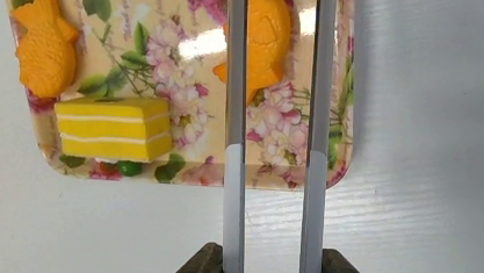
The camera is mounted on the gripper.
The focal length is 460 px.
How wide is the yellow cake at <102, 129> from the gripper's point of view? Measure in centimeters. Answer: 3.5
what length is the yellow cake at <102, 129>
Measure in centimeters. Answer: 6.8
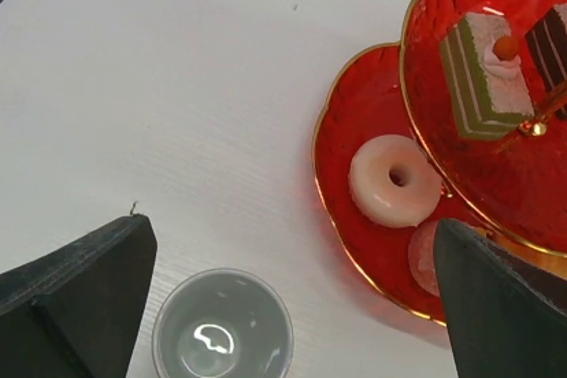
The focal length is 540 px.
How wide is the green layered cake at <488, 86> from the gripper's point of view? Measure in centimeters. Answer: 3.9
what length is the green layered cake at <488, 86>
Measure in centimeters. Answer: 7.1
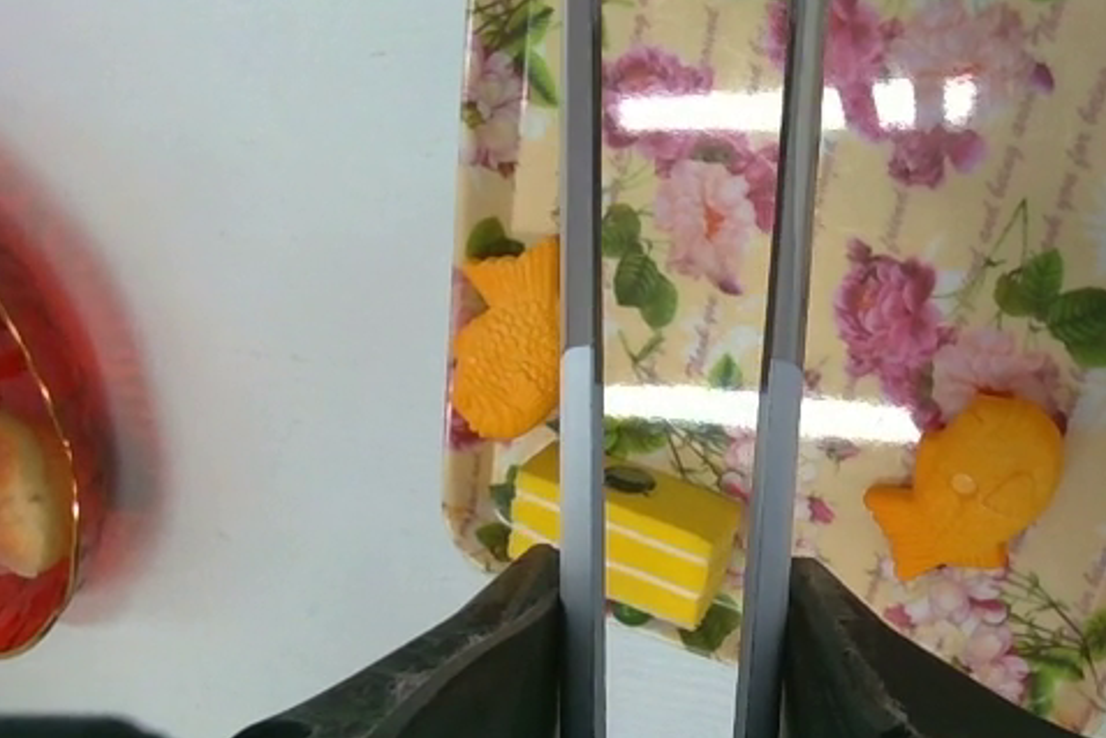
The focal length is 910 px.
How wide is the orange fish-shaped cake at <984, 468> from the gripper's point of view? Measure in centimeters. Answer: 3.4
